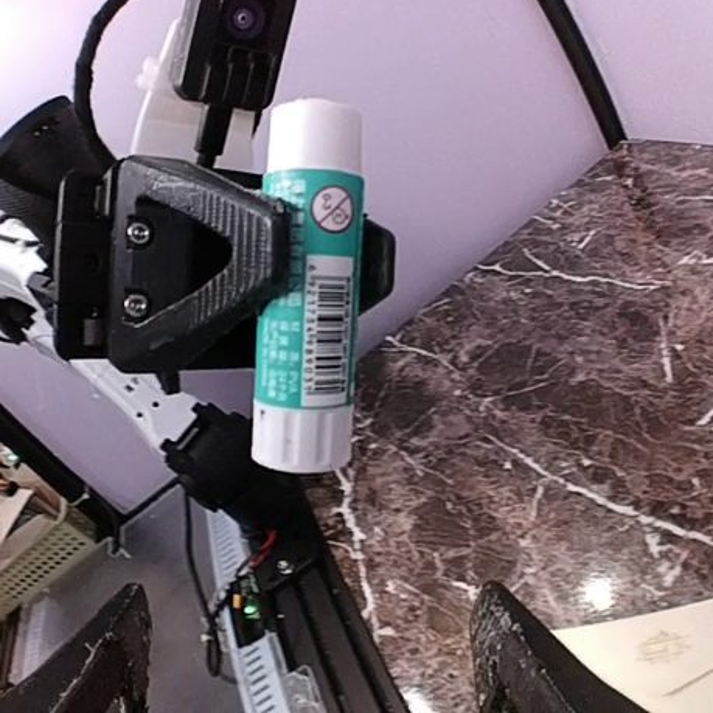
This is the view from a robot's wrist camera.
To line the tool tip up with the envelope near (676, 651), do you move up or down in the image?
down

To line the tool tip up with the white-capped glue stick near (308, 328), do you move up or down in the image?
up

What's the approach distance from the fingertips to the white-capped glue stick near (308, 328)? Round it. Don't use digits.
four centimetres

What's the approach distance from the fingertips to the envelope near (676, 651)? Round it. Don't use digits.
six centimetres

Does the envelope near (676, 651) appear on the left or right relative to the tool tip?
right

